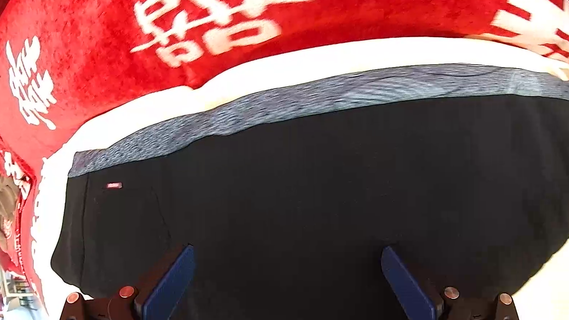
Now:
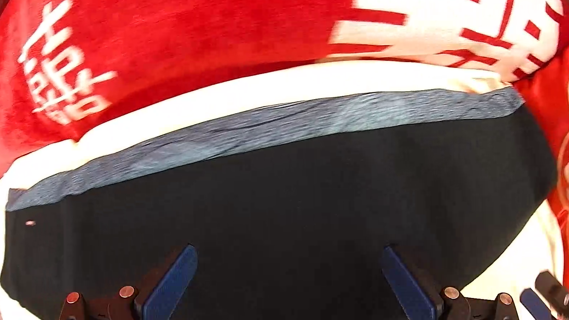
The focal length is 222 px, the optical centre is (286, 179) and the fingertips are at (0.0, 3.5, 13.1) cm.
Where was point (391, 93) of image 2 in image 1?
[527, 71]
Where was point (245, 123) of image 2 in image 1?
[456, 72]
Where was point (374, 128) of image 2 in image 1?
[528, 95]
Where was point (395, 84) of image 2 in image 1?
[528, 64]
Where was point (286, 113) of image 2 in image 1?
[481, 72]
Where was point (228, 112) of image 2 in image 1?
[433, 61]
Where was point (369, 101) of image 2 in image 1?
[520, 74]
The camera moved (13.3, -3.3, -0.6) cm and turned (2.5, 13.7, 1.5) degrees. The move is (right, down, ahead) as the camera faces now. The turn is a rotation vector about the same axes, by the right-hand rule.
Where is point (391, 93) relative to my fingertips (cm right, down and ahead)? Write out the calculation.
In image 1: (527, 71)
Lens distortion: too large to triangulate
Depth by eye ~ 19.4 cm
Right of the camera ~ 10.6 cm
Down from the camera ~ -8.6 cm
Offset = (right, down, depth) - fingertips = (10.6, -8.6, 19.4) - (0.0, 3.5, 13.1) = (10.6, -12.1, 6.3) cm
Between the fingers? no
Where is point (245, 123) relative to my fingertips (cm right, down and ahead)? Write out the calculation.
In image 1: (456, 72)
Lens distortion: too large to triangulate
Depth by eye ~ 18.7 cm
Right of the camera ~ -3.6 cm
Down from the camera ~ -4.9 cm
Offset = (right, down, depth) - fingertips = (-3.6, -4.9, 18.7) - (0.0, 3.5, 13.1) = (-3.6, -8.4, 5.6) cm
Between the fingers? no
